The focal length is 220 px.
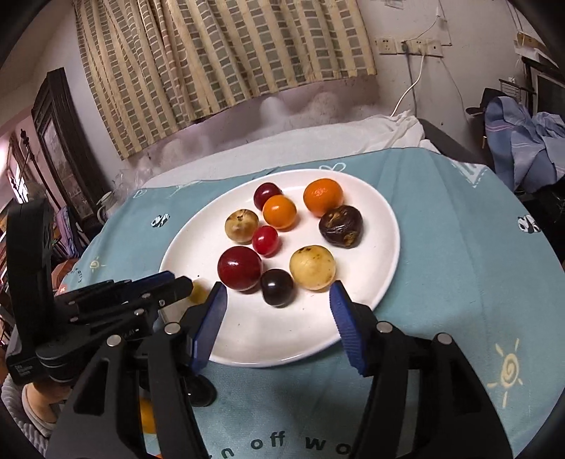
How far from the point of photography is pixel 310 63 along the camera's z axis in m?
0.654

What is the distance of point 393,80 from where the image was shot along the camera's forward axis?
69.5 cm

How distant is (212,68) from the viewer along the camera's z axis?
665 millimetres

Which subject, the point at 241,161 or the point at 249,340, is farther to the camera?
the point at 241,161

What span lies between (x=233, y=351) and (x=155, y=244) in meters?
0.263

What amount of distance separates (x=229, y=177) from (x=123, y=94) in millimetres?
1027

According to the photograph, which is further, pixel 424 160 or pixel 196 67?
pixel 196 67

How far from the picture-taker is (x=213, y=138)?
1.025 meters

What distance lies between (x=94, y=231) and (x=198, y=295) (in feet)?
5.865

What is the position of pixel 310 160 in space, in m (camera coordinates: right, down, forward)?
(0.059, -0.135, 0.398)

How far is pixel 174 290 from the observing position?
0.155 metres

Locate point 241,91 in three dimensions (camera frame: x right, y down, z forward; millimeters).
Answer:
(-157, -572, 751)

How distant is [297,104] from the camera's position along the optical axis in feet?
2.848

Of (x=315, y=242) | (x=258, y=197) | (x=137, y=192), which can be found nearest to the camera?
(x=315, y=242)

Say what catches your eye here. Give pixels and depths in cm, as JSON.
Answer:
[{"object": "dark fruit", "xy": [277, 287], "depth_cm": 17.3}]

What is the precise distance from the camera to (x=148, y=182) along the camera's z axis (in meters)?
0.666

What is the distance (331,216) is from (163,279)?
0.578ft

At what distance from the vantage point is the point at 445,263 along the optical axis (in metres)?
0.139
